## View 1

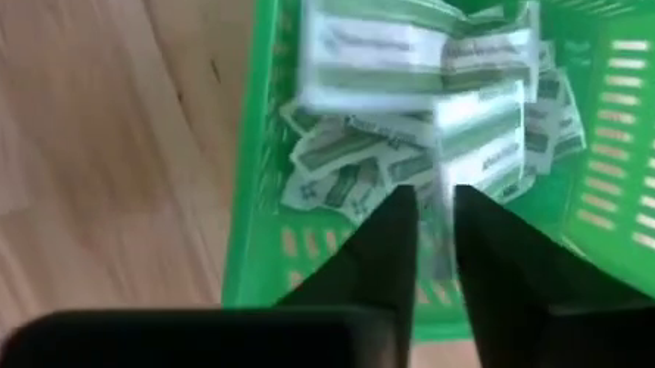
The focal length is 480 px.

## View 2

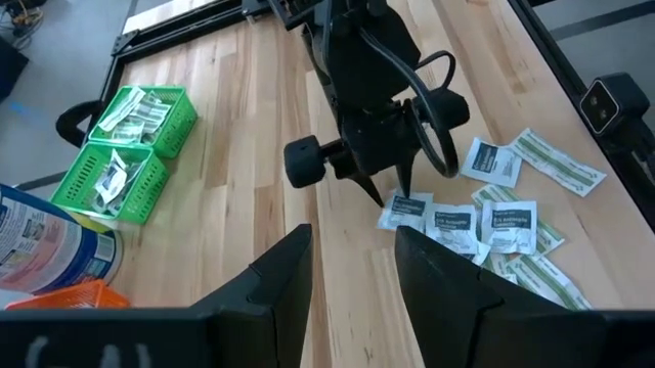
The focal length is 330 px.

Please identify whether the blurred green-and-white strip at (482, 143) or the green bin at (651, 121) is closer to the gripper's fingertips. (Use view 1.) blurred green-and-white strip
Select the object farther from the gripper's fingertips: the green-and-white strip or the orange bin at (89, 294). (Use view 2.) orange bin
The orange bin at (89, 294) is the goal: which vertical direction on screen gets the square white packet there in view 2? down
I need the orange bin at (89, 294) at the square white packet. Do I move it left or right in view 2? right
